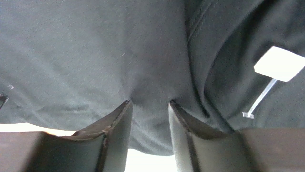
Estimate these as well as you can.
1. Say how far the tool tip is from the white tag located at (279, 62). No need to be exact. Answer in a sentence.
The white tag located at (279, 62) lies roughly 4 in from the fingertips.
